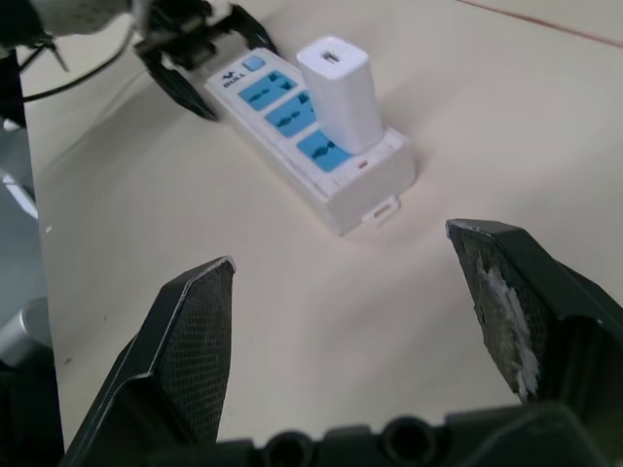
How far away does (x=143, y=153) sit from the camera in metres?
0.322

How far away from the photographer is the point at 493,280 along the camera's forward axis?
7.7 centimetres

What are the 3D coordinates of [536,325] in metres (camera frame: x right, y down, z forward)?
(0.038, 0.015, 0.063)

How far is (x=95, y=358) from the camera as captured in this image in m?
0.228

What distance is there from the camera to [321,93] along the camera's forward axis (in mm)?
185

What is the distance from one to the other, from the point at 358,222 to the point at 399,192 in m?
0.029

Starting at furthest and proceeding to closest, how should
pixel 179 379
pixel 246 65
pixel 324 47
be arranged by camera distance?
1. pixel 246 65
2. pixel 324 47
3. pixel 179 379

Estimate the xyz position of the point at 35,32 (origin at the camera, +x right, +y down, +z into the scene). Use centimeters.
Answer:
(-21.5, -15.9, 30.1)

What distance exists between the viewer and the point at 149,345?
0.209ft

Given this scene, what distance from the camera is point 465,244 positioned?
0.301 ft

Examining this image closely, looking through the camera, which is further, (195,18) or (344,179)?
(195,18)

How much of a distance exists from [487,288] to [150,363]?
0.066 meters

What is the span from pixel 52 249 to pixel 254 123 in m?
0.197

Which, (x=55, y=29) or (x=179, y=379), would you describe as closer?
(x=179, y=379)

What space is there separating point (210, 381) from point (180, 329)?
0.015m

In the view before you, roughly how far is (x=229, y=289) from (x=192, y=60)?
0.956 ft

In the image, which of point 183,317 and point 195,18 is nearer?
point 183,317

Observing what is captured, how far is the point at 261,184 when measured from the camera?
258 millimetres

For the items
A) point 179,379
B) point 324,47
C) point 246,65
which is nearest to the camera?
point 179,379

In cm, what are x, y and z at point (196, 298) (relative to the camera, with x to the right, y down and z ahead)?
(-2.2, 1.3, 7.7)

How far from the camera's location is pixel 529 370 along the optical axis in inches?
2.65

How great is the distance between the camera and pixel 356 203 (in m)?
0.201
